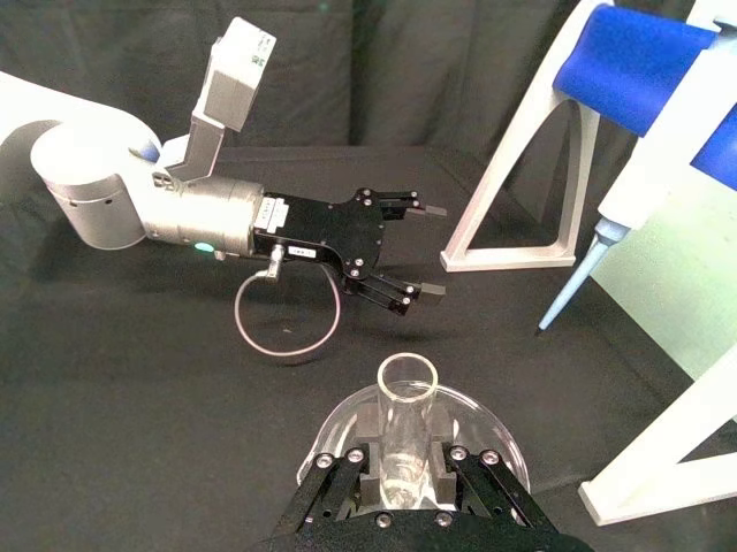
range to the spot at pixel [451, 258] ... 51.4 centimetres
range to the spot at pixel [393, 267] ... 51.6 centimetres
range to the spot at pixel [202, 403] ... 35.0 centimetres
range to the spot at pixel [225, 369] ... 37.8 centimetres
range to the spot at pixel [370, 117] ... 75.0 centimetres
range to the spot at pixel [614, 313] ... 49.1 centimetres
